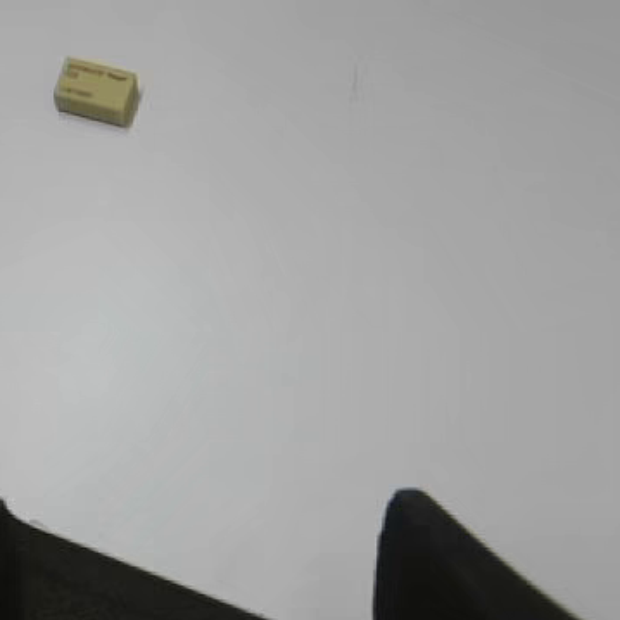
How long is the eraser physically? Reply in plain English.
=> Looks like 35 millimetres.
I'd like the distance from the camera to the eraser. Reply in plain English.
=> The camera is 361 millimetres from the eraser.
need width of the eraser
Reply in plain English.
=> Around 23 millimetres across.
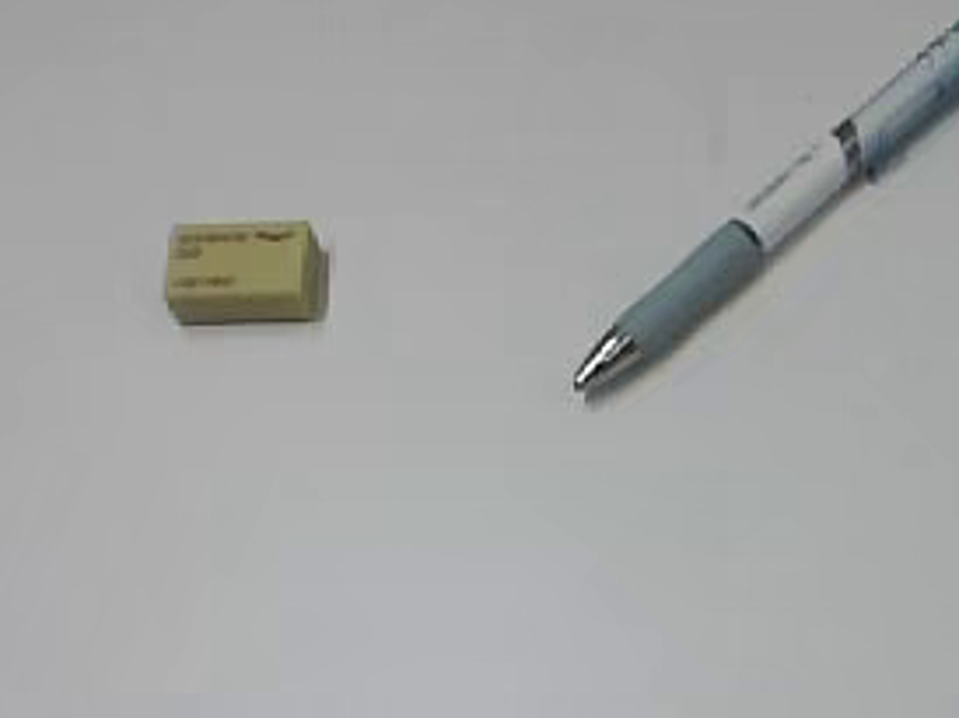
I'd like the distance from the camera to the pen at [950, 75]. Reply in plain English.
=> The camera is 406 millimetres from the pen at [950, 75].
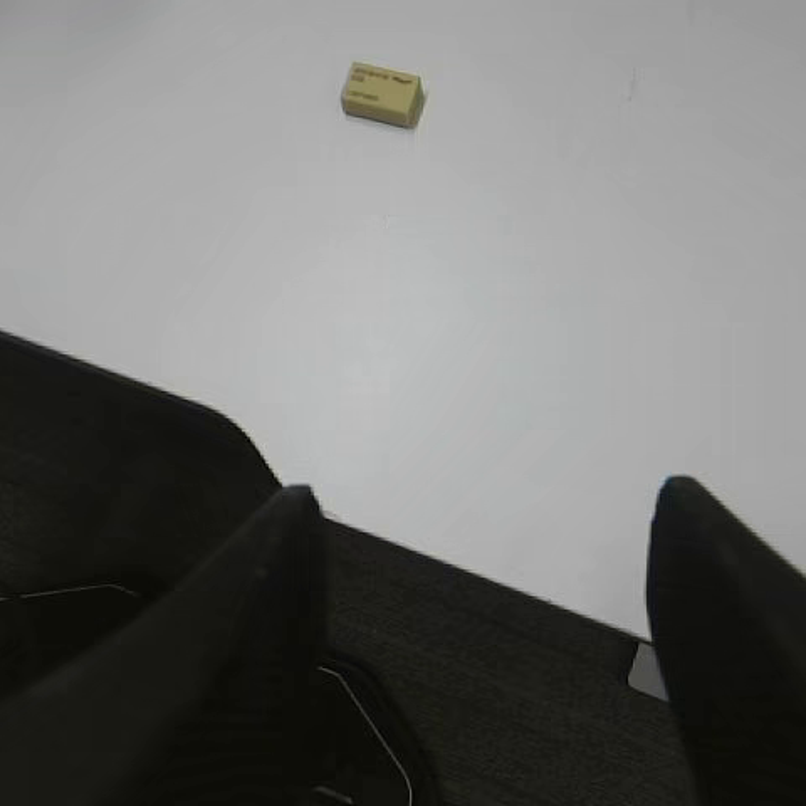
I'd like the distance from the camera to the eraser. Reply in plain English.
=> The camera is 362 millimetres from the eraser.
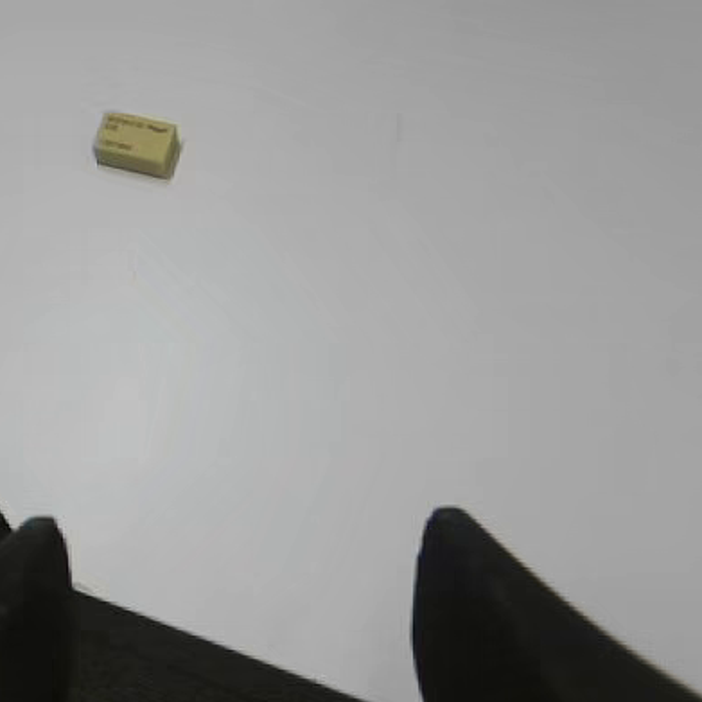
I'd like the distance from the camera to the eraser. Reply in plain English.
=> The camera is 371 millimetres from the eraser.
